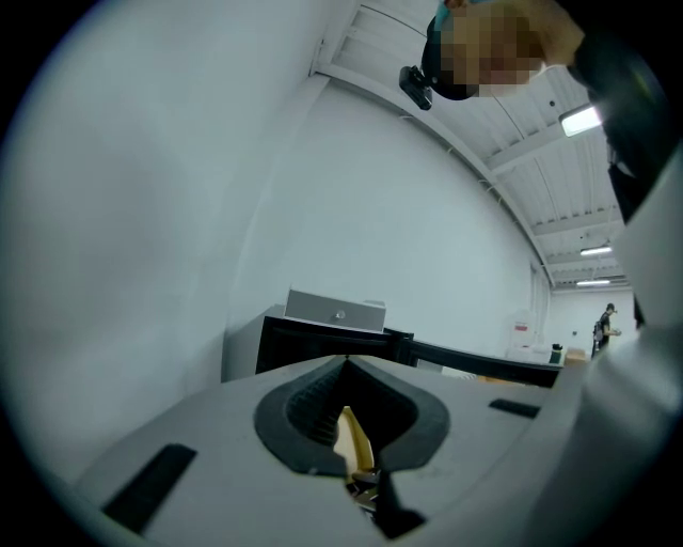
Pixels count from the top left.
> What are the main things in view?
Gripper jaws, a gold-coloured object, a grey box, white walls, ceiling lights, two people
> Which is nearer in depth, point (387, 344) or the white box at (336, 310)?
The white box at (336, 310).
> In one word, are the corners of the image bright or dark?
Dark
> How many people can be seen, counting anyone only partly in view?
There are two people in view.
> Point (473, 268) vs point (413, 344), which is nearer the lens?
Point (413, 344).
